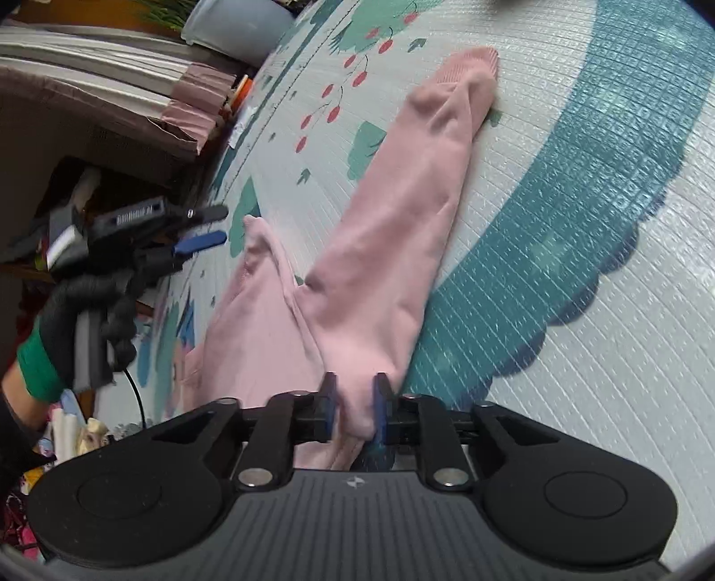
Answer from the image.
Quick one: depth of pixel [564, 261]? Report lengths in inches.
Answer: 4.5 inches
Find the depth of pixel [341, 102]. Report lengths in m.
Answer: 0.316 meters
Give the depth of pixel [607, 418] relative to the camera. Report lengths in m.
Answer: 0.087 meters
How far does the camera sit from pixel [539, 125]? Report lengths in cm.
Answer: 13.3 centimeters
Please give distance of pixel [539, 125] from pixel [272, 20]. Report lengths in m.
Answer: 1.174 meters
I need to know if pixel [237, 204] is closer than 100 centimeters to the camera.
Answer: yes
